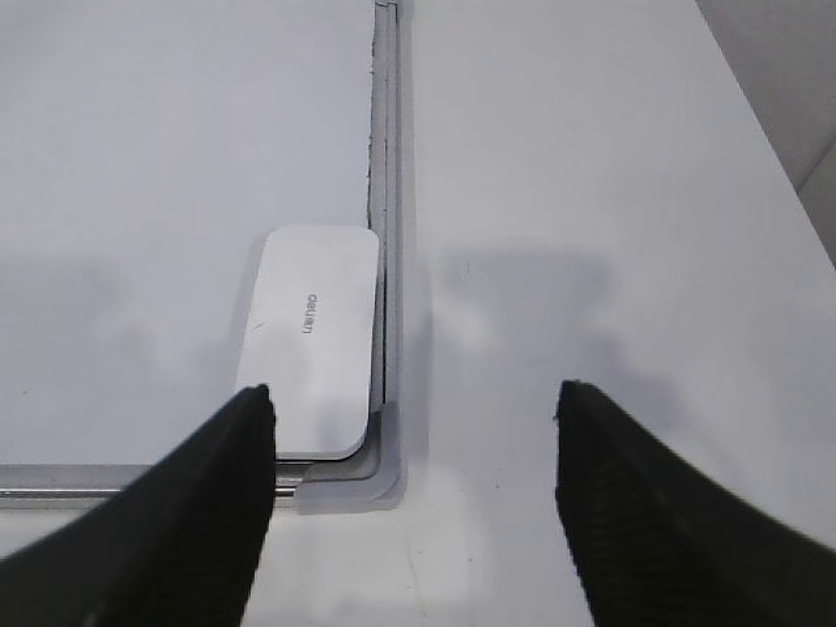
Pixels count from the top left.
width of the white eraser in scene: 60 millimeters.
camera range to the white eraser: 300 millimeters.
